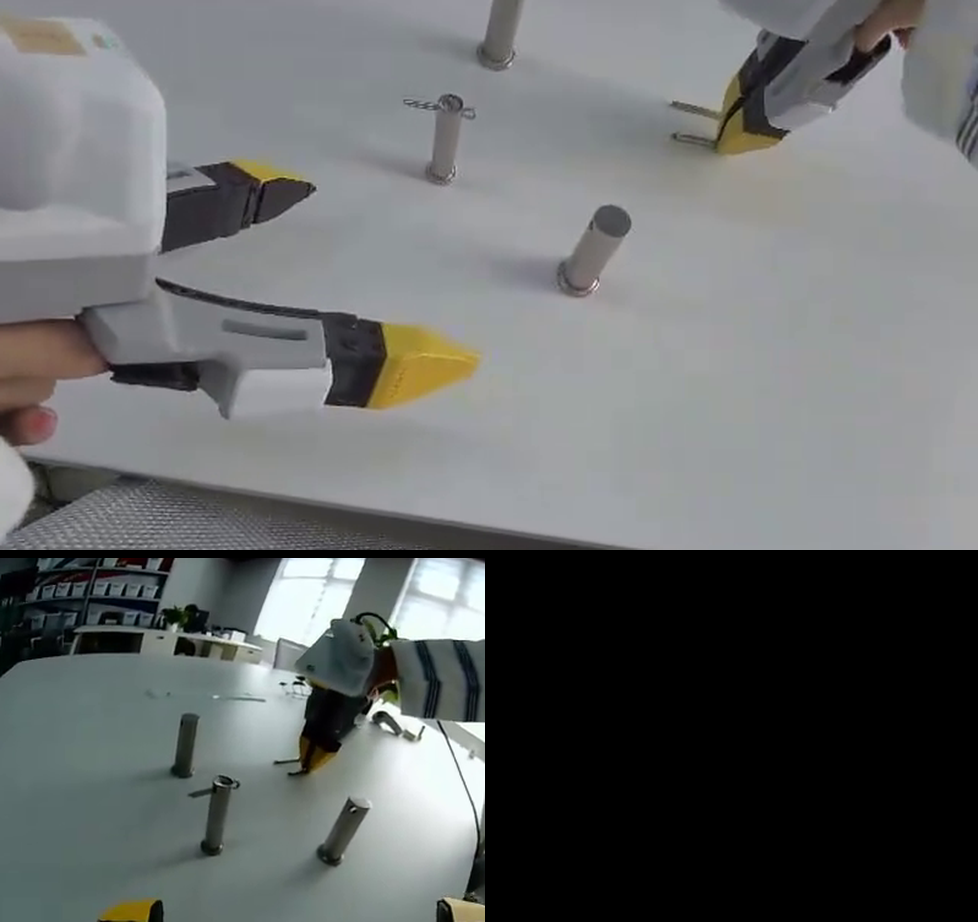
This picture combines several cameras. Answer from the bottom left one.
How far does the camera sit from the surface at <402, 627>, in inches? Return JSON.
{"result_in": 86}
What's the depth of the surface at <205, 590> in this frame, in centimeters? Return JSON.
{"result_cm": 480}
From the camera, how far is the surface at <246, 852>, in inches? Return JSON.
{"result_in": 8}
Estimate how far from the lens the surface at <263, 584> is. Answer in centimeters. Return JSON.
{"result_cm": 409}
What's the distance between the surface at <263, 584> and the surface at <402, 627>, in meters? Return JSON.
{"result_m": 2.81}
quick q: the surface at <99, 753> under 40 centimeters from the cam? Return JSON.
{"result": true}
